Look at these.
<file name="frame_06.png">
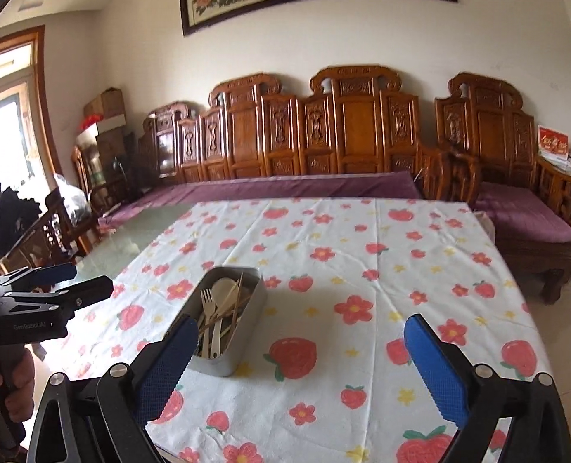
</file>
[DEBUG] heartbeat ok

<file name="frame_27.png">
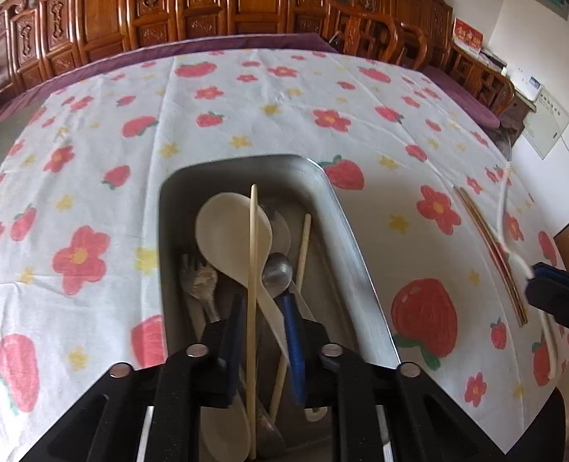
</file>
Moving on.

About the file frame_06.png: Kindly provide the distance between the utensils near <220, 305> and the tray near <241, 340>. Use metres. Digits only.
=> 0.103
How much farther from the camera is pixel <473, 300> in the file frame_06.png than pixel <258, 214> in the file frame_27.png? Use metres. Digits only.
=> 0.179
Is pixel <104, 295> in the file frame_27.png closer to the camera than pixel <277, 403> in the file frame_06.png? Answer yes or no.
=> Yes.
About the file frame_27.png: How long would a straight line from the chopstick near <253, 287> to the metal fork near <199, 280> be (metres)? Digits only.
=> 0.039
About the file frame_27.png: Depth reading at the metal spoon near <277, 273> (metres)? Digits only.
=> 0.186
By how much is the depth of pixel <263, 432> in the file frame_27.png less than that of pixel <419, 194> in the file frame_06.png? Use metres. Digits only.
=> 0.909
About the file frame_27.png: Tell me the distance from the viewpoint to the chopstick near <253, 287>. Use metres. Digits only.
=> 0.160
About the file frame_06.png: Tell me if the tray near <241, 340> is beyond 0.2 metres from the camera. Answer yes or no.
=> Yes.
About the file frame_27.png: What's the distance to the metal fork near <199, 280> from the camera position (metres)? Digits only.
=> 0.166
